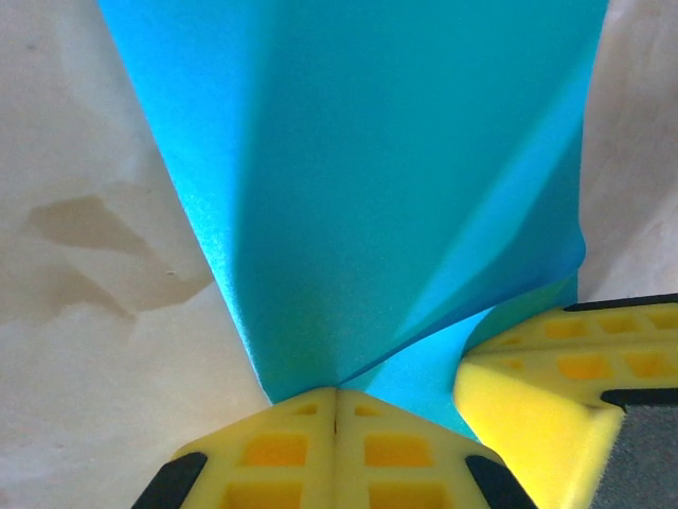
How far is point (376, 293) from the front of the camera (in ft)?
0.293

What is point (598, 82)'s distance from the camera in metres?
0.104

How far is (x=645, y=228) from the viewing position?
141mm

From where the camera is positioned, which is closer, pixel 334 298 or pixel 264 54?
pixel 264 54

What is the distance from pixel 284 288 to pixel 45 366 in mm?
39

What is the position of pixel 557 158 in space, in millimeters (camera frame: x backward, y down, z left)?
(-103, -25, -56)

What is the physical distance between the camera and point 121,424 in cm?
7.1

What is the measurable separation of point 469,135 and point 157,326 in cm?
7.1

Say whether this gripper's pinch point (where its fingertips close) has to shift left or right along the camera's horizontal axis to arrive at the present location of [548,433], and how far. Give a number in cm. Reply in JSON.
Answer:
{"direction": "right", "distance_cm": 4.5}

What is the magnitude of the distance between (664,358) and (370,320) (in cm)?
6.2

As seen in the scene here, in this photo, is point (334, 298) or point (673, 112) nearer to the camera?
point (334, 298)

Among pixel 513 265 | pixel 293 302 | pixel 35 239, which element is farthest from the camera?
pixel 513 265

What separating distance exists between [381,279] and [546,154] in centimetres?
5.2

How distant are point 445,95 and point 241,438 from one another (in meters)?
0.073

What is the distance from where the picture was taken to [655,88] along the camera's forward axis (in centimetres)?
11.7

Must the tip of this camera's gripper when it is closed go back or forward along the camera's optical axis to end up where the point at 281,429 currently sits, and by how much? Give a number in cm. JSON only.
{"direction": "back", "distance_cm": 2.2}

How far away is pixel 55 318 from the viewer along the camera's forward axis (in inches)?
2.40

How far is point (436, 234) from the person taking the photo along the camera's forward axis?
92mm

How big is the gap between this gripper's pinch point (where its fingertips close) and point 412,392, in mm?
22

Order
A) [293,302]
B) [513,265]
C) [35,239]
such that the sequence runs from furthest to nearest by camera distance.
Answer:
1. [513,265]
2. [293,302]
3. [35,239]

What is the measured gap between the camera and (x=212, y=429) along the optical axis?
8.1 cm

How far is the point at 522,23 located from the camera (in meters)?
0.083

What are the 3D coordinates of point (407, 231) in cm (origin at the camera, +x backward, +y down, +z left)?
(-8.8, -0.6, -1.6)

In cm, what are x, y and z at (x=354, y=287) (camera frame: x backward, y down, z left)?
(-8.6, 0.6, -0.5)

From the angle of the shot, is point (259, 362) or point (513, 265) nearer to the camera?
point (259, 362)

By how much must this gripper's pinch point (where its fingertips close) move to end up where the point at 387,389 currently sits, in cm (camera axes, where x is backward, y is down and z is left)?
(-0.7, -0.3, -1.2)
